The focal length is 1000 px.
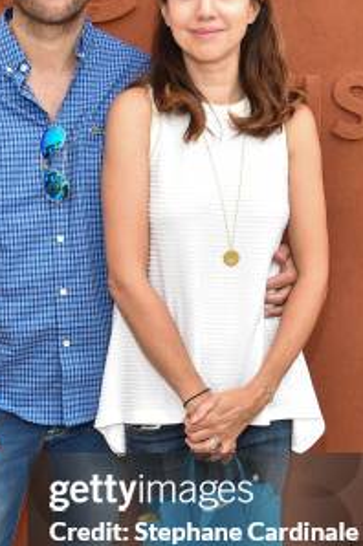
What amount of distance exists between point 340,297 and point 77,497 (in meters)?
0.82

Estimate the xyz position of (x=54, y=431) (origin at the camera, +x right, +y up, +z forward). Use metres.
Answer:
(-0.29, -0.37, 2.28)

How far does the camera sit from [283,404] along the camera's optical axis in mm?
2128

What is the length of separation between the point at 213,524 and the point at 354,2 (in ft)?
4.11

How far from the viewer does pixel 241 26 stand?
2048mm

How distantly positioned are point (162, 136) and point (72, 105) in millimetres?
242

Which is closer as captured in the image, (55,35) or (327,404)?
(55,35)

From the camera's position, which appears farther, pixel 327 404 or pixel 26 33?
pixel 327 404

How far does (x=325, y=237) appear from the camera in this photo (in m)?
2.14

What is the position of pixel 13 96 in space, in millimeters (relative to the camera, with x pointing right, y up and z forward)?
(-361, 380, 2149)

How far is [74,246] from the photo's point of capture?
218 centimetres

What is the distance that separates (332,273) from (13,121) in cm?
90

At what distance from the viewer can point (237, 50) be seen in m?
2.11

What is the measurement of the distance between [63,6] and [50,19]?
0.04m

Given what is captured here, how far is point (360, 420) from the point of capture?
2.60m

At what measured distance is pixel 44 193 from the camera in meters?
2.15

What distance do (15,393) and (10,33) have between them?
791 millimetres

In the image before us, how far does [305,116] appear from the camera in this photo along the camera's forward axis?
212 cm

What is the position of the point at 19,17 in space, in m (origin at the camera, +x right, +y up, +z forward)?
(-0.36, 0.56, 2.20)

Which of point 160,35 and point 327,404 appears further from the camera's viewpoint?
point 327,404

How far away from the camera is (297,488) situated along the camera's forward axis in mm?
2696
